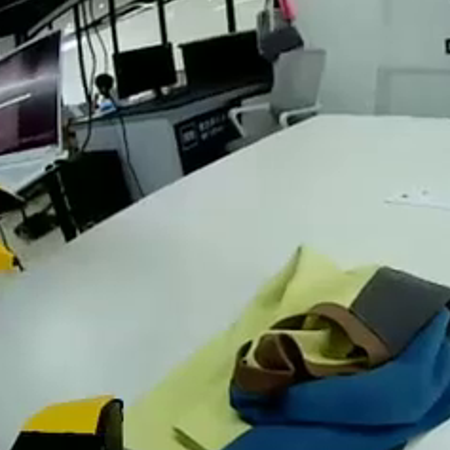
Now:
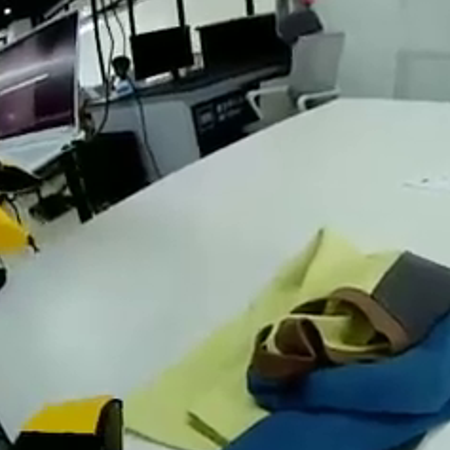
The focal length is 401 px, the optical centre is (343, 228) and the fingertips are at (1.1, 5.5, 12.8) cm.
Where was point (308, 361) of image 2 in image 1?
[287, 375]
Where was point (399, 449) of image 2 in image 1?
out of view
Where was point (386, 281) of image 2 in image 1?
[363, 296]
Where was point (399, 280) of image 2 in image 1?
[376, 294]
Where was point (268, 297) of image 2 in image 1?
[249, 314]
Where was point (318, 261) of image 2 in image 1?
[297, 278]
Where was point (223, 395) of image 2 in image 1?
[207, 410]
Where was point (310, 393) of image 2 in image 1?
[291, 407]
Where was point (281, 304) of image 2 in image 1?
[262, 321]
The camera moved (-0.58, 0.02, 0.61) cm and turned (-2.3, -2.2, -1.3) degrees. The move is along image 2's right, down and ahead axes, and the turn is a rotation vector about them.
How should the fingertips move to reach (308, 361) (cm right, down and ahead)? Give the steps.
Same point in image 1: (287, 375)
Lens distortion: small
Without the rotation = (287, 375) rotated by (2.3, 2.2, 1.3) degrees = (300, 355)
Shift in x = 300 - 308 = -8 px, too small to triangulate
Estimated depth: about 23.2 cm
Right of the camera: about -2.1 cm
Down from the camera: about 8.0 cm
Offset = (right, down, depth) - fingertips = (-2.1, 8.0, 23.2) - (1.1, 5.5, 12.8) = (-3.2, 2.5, 10.4) cm
Between the fingers? no
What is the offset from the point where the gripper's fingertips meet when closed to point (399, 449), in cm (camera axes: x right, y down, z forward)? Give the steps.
Same point in image 1: out of view, so can't triangulate
Estimated depth: about 21.8 cm
Right of the camera: about 3.4 cm
Down from the camera: about 13.5 cm
Offset = (right, down, depth) - fingertips = (3.4, 13.5, 21.8) - (1.1, 5.5, 12.8) = (2.3, 8.0, 9.0) cm
Between the fingers? no
